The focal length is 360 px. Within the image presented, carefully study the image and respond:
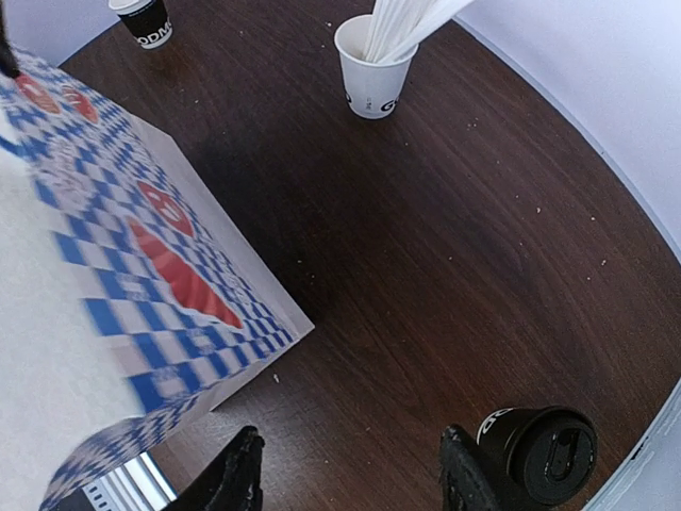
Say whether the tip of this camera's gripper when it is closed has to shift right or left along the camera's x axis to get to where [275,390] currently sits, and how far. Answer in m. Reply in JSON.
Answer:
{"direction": "left", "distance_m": 0.073}

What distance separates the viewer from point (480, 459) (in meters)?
0.07

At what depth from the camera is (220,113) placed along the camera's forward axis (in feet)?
1.45

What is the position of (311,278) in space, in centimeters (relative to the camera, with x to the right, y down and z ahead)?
(-3.6, 2.6, 37.7)

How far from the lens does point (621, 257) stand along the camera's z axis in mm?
379

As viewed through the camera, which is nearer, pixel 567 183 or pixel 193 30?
pixel 567 183

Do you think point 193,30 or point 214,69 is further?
point 193,30

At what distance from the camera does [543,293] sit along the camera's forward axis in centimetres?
36.8

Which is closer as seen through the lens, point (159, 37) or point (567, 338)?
point (567, 338)

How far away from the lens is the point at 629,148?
1.302 feet

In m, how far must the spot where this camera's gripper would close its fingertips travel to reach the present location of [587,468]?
0.25

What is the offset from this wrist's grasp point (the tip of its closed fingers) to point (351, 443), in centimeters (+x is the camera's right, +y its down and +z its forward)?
(0.4, 13.7, 23.7)

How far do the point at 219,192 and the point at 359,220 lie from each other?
169 mm

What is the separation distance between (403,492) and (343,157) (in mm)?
380

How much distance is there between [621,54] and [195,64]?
608 millimetres

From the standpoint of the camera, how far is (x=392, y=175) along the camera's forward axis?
1.346 feet

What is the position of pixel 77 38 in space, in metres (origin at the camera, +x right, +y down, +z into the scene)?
(-0.567, -0.452, 0.520)

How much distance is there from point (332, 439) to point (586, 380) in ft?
0.97

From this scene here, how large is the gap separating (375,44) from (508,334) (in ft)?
1.11

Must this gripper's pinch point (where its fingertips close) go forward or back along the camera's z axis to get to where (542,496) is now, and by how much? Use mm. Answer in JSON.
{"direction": "forward", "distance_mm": 110}

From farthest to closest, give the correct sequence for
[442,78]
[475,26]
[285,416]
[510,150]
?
1. [475,26]
2. [442,78]
3. [510,150]
4. [285,416]

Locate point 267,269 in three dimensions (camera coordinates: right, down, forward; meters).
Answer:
(-0.081, 0.017, 0.370)

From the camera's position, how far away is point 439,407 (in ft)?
1.11

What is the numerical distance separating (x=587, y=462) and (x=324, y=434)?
0.25 metres

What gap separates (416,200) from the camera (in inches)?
15.78

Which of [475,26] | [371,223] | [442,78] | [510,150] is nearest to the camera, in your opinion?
[371,223]

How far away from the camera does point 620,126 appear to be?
389 mm
